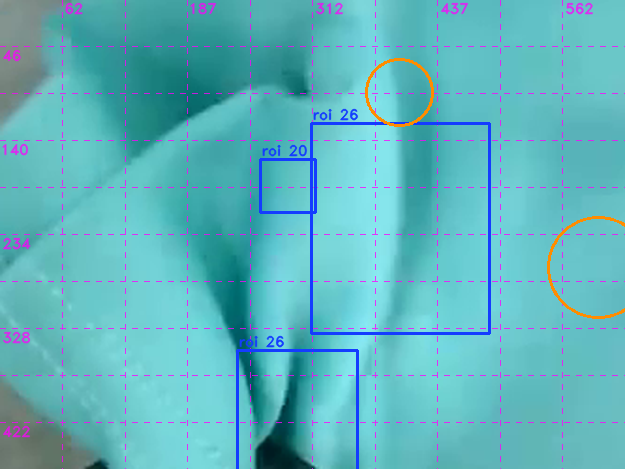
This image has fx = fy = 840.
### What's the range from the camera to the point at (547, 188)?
125 millimeters.

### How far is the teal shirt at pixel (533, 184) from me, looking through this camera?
124 millimeters.

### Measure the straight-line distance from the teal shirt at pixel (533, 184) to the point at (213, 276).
48 millimeters.

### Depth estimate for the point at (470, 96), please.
120 millimeters.

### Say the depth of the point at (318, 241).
118 millimeters.

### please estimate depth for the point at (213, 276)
117 millimeters.

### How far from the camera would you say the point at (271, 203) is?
115 millimeters.

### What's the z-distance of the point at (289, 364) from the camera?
125 millimeters.

